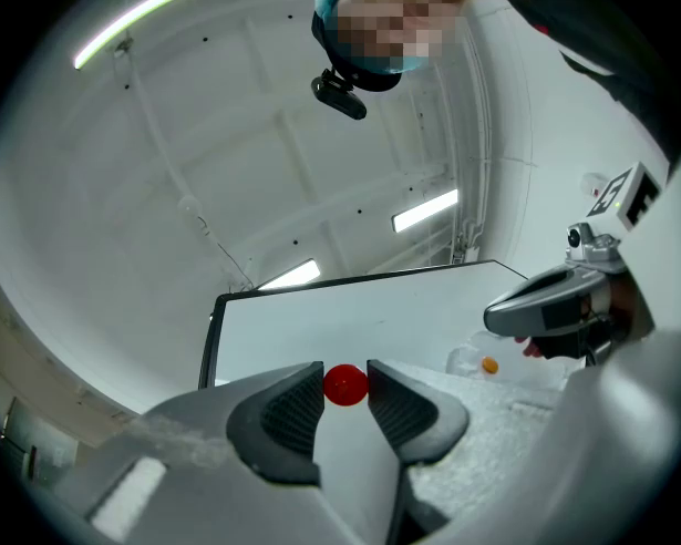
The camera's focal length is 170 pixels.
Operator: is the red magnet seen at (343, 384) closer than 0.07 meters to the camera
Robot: No
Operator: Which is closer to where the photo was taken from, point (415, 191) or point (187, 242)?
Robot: point (187, 242)
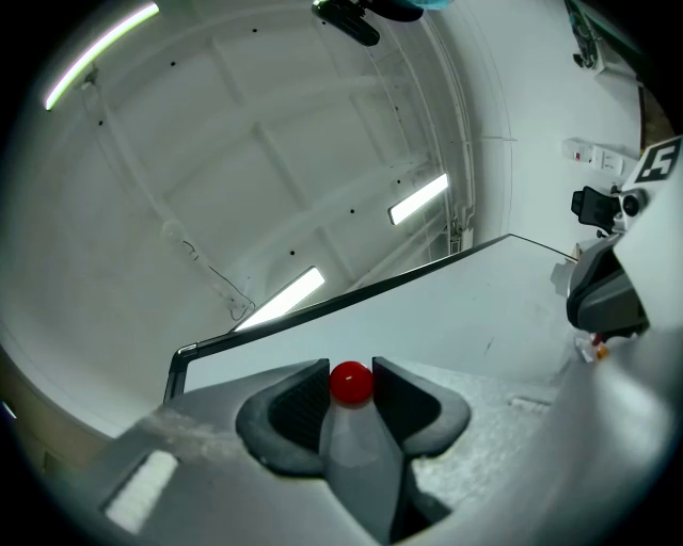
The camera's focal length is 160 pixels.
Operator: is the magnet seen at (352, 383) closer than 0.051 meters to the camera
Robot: No
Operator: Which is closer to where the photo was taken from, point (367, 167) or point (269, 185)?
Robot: point (269, 185)
